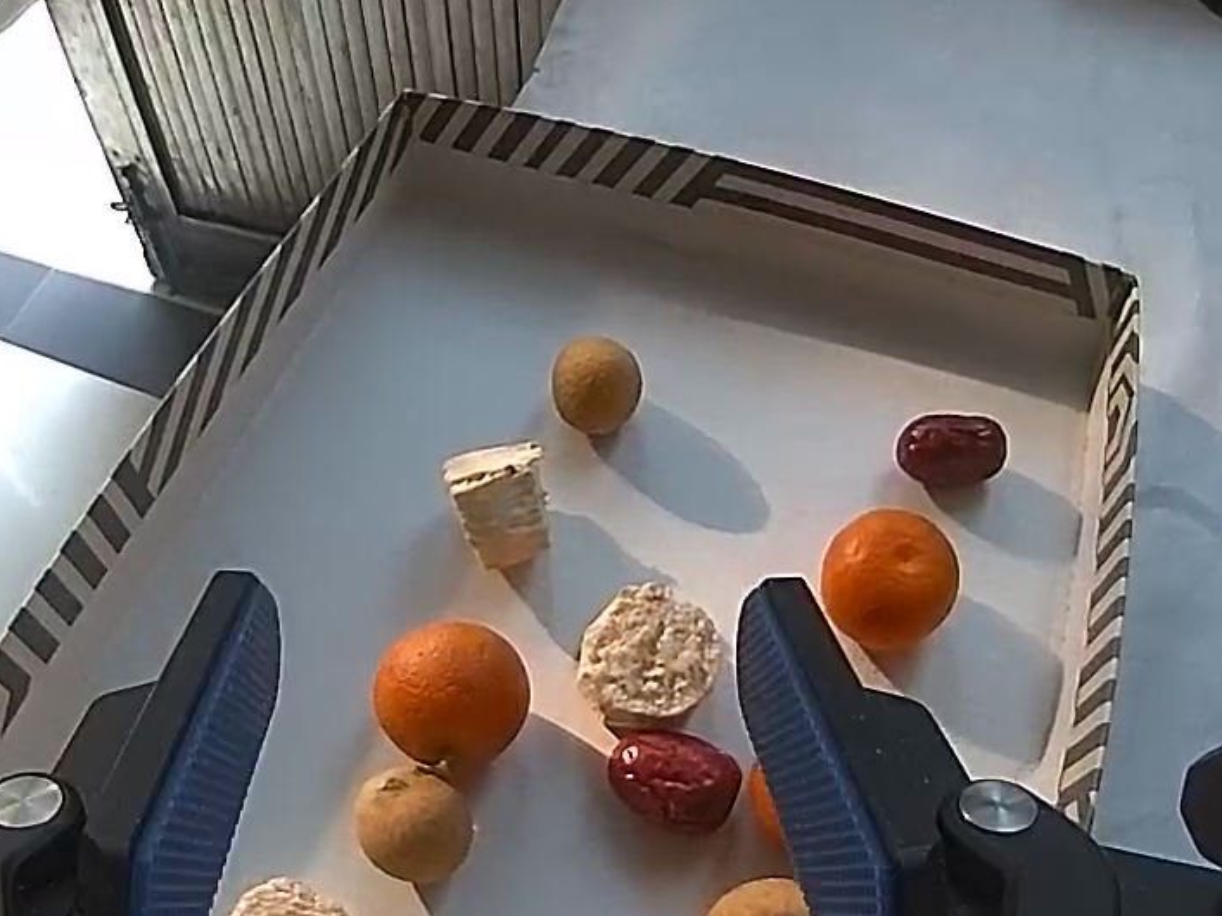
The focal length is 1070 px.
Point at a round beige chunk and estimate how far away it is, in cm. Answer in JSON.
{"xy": [647, 659], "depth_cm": 21.7}
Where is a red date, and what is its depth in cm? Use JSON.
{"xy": [674, 776], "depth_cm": 20.1}
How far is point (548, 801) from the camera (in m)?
0.22
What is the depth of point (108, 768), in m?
0.08
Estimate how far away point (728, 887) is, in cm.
20.1
